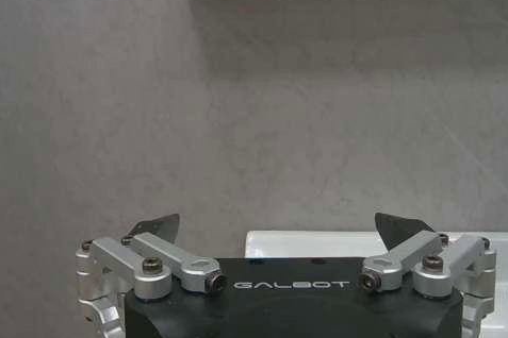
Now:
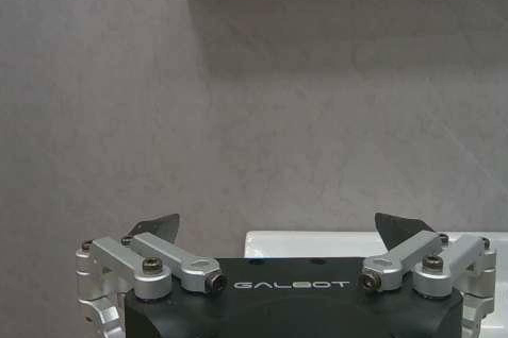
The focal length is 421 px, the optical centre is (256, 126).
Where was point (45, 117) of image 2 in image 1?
[45, 117]
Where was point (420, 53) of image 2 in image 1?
[420, 53]
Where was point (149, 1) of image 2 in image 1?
[150, 1]
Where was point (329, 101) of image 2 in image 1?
[330, 101]
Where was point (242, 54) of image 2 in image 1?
[242, 54]
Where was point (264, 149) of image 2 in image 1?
[265, 149]
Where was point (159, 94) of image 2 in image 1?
[159, 93]
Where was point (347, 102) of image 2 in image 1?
[348, 102]
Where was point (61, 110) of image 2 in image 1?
[61, 109]
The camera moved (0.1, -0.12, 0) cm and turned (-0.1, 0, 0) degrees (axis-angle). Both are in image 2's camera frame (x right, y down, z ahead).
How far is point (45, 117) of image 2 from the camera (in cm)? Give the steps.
In image 1: (45, 117)
Lens distortion: small
With the camera's turn undone = (45, 117) rotated by (0.1, 0, 0) degrees = (45, 116)
Disparity in y = 116 - 117 = -1 px, too small to triangulate
Depth ~ 66.6 cm
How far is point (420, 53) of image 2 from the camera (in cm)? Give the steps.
In image 1: (420, 53)
Lens distortion: small
With the camera's turn undone = (420, 53) rotated by (0.1, 0, 0) degrees = (420, 52)
Disparity in y = 52 - 53 = -1 px, too small to triangulate
Depth ~ 58.7 cm
